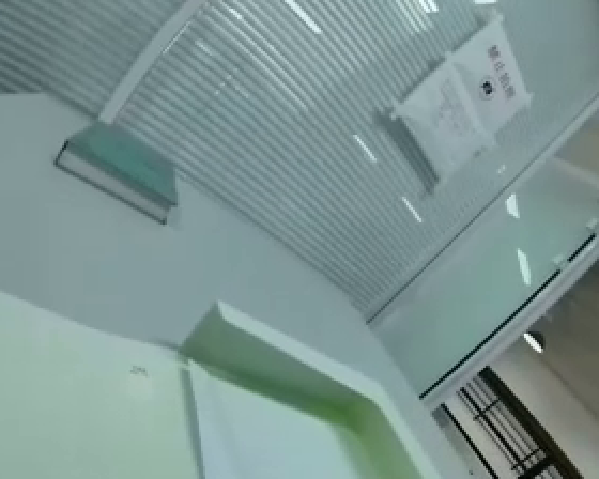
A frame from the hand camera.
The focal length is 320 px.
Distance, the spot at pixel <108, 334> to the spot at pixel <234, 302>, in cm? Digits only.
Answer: 21.6
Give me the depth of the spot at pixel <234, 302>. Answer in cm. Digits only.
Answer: 41.5
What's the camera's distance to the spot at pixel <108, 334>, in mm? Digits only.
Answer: 206
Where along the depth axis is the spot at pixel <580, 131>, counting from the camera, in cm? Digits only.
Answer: 126.0
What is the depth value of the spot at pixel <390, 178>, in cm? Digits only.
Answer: 103.2
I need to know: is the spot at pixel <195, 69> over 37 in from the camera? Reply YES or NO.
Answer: NO
